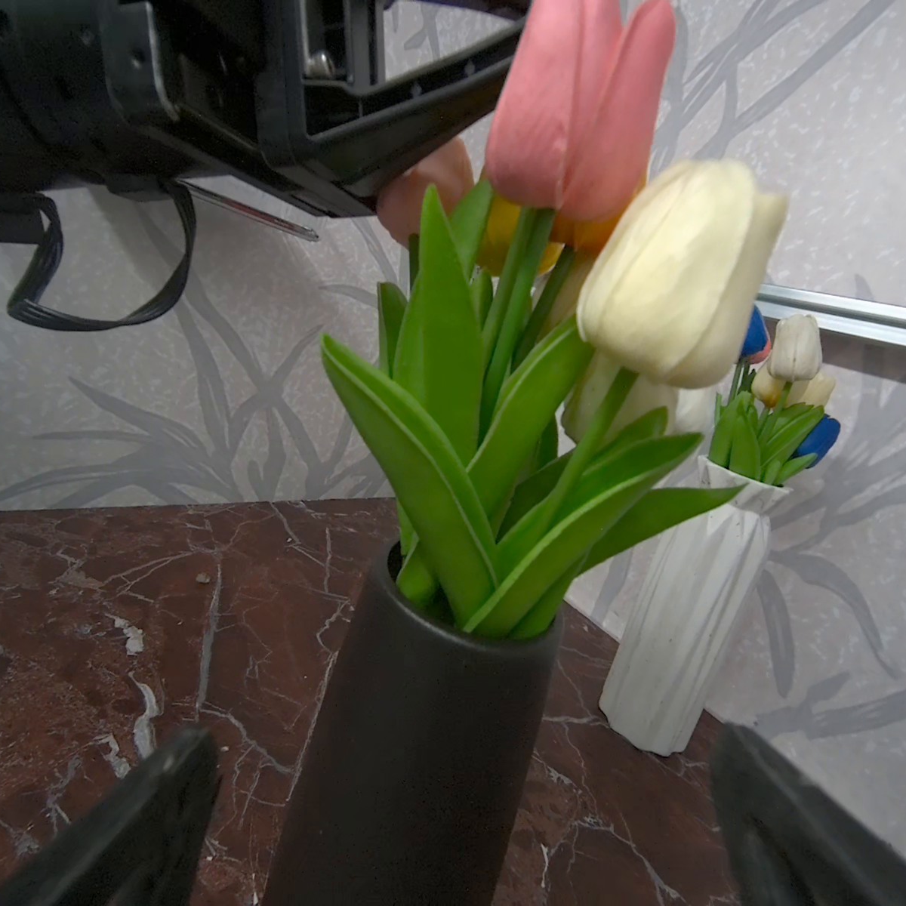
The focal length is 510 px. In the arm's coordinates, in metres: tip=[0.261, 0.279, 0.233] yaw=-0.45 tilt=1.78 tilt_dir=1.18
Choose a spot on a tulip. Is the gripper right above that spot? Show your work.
Tulip: pixel (665, 303)
Where the gripper would land: below the image
Offset right in the image ≈ 0.020 m
Offset up in the image ≈ 0.021 m
Image right, in the arm's axes = (cos(yaw), sin(yaw)) = (cos(-0.45), sin(-0.45)) = (0.900, -0.435)
Image up, in the arm's axes = (-sin(yaw), cos(yaw)) = (0.435, 0.900)
Move = offset right × image right + offset up × image up = 0.020 × (0.900, -0.435) + 0.021 × (0.435, 0.900) = (0.027, 0.010) m
Target = tip + move = (0.261, 0.279) + (0.027, 0.010) = (0.288, 0.289) m
Distance to move = √(0.027² + 0.010²) = 0.029 m
Lined up (within 0.02 m)? 0.029 ≥ 0.02, so no
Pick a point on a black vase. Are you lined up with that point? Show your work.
Black vase: pixel (423, 738)
Where the gripper would land: below the image
Offset right in the image ≈ 0.004 m
Offset up in the image ≈ 0.055 m
Image right, in the arm's axes = (cos(yaw), sin(yaw)) = (cos(-0.45), sin(-0.45)) = (0.900, -0.435)
Image up, in the arm's axes = (-sin(yaw), cos(yaw)) = (0.435, 0.900)
Move = offset right × image right + offset up × image up = 0.004 × (0.900, -0.435) + 0.055 × (0.435, 0.900) = (0.028, 0.048) m
Target = tip + move = (0.261, 0.279) + (0.028, 0.048) = (0.289, 0.327) m
Distance to move = √(0.028² + 0.048²) = 0.056 m
Lined up (within 0.02 m)? 0.056 ≥ 0.02, so no
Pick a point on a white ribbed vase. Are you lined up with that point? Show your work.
White ribbed vase: pixel (710, 558)
Where the gripper would land: below the image
Offset right in the image ≈ 0.228 m
Offset up in the image ≈ 0.294 m
Image right, in the arm's axes = (cos(yaw), sin(yaw)) = (cos(-0.45), sin(-0.45)) = (0.900, -0.435)
Image up, in the arm's axes = (-sin(yaw), cos(yaw)) = (0.435, 0.900)
Move = offset right × image right + offset up × image up = 0.228 × (0.900, -0.435) + 0.294 × (0.435, 0.900) = (0.333, 0.165) m
Target = tip + move = (0.261, 0.279) + (0.333, 0.165) = (0.594, 0.444) m
Distance to move = √(0.333² + 0.165²) = 0.372 m
Lined up (within 0.02 m)? 0.372 ≥ 0.02, so no
